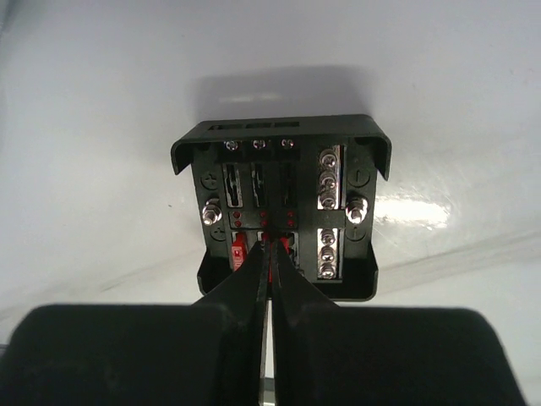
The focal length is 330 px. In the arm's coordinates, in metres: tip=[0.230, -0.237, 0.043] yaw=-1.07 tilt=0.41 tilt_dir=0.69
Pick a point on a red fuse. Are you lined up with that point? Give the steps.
Red fuse: pixel (239, 245)
Where the gripper would land: (259, 230)
Offset right in the image ≈ -0.010 m
Offset up in the image ≈ -0.007 m
Image right, in the arm's axes = (cos(yaw), sin(yaw)) = (cos(-1.07), sin(-1.07)) = (0.480, -0.877)
Image up, in the arm's axes = (-sin(yaw), cos(yaw)) = (0.877, 0.480)
Move = offset right × image right + offset up × image up = -0.010 × (0.480, -0.877) + (-0.007) × (0.877, 0.480) = (-0.011, 0.005) m
Goal = tip + move = (0.230, -0.237) + (-0.011, 0.005) = (0.219, -0.232) m
Length of the move = √((-0.011)² + 0.005²) = 0.012 m
Lined up (within 0.02 m)? 0.012 < 0.02, so yes
